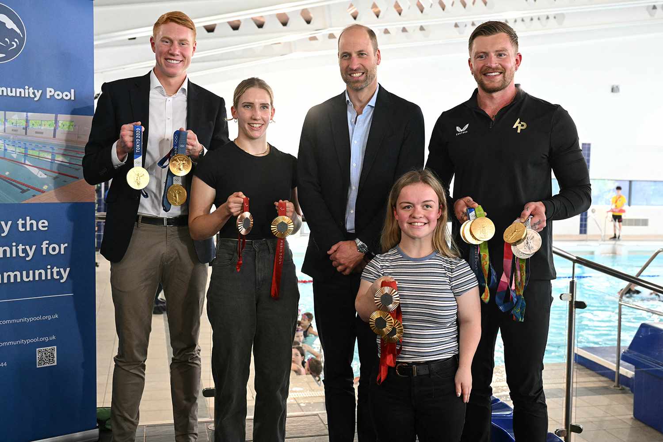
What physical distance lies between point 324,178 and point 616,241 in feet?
56.8

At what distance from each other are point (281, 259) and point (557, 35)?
1807 centimetres

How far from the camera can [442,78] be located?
18297 mm

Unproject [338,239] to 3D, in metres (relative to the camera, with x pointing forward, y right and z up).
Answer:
(2.32, 0.03, -0.07)

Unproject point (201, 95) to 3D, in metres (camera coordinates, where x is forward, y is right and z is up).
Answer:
(2.65, -0.58, 0.56)

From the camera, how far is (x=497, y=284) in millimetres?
2264

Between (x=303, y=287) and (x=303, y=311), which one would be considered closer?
(x=303, y=311)

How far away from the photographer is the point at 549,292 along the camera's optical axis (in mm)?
2293

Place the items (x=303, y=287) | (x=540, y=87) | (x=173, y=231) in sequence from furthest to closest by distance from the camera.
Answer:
(x=540, y=87) > (x=303, y=287) > (x=173, y=231)

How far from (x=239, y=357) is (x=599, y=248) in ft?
50.2

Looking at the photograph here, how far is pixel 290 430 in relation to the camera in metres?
3.04

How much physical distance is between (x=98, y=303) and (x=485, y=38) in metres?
5.94

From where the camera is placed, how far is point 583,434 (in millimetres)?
3041

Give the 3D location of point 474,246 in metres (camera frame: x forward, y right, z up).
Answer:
(2.28, 0.55, -0.10)

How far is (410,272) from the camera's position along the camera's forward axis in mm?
2100

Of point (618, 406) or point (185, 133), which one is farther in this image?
point (618, 406)

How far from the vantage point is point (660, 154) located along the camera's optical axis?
62.8 feet

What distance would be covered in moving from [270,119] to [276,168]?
0.20 m

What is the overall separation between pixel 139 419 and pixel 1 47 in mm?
1763

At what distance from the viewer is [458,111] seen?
2414 millimetres

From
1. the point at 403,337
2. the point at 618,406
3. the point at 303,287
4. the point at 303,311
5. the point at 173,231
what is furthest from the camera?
the point at 303,287

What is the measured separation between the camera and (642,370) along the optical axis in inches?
119

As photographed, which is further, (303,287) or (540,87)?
(540,87)
